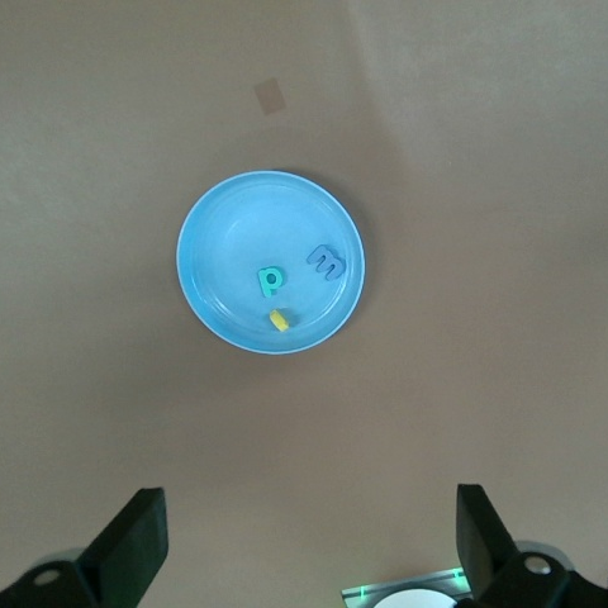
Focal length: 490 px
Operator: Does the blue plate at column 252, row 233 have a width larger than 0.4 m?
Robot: no
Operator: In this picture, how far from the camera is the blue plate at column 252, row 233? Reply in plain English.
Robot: The blue plate at column 252, row 233 has a depth from the camera of 20.7 in.
